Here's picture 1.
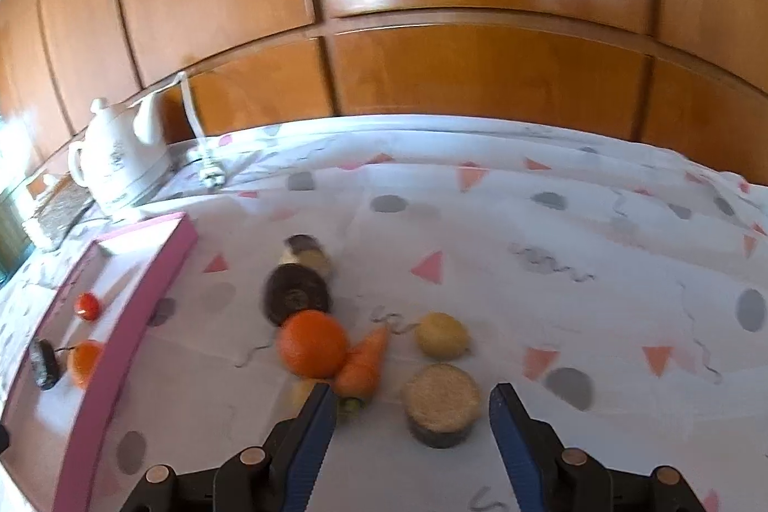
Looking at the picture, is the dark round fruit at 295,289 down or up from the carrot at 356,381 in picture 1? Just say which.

Up.

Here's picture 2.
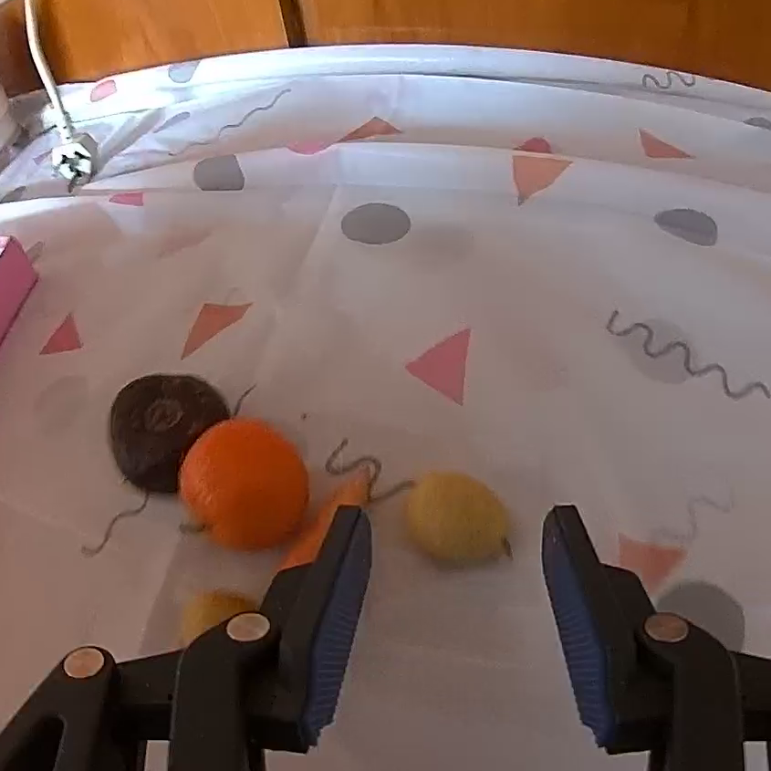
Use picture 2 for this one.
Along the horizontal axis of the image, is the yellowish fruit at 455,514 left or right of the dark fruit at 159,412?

Right.

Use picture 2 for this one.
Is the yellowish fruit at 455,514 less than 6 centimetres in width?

Yes.

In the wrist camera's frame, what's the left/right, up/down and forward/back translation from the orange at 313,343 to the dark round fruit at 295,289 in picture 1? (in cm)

Left by 2.1 centimetres, up by 2.9 centimetres, forward by 3.1 centimetres.

